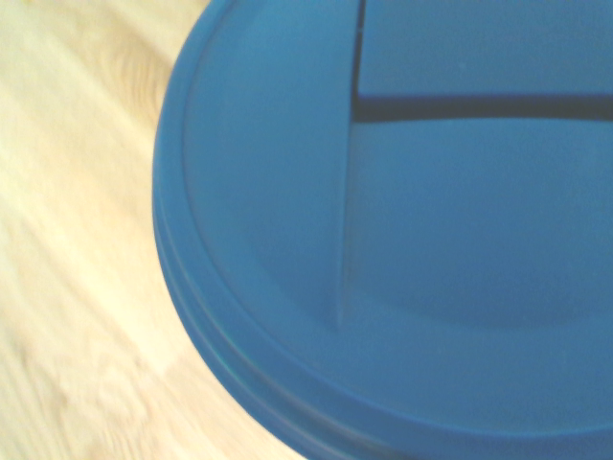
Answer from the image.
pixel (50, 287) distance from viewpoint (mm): 405
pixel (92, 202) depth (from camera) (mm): 421
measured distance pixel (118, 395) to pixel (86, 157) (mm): 172
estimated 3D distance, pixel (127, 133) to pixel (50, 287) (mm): 123
